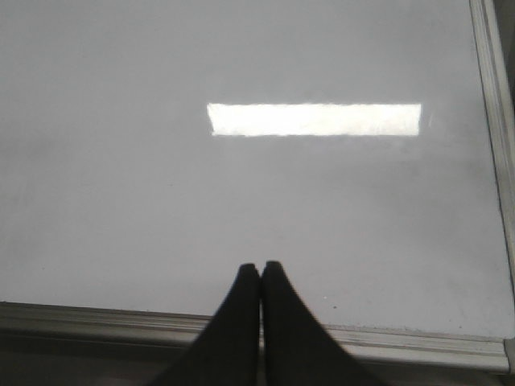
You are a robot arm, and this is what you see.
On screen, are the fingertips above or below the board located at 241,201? Below
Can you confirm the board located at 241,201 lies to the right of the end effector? No
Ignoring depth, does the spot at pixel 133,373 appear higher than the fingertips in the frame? No
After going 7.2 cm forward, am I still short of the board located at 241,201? Yes
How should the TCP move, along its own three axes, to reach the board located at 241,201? Left 1.2 cm, down 4.4 cm and forward 17.2 cm
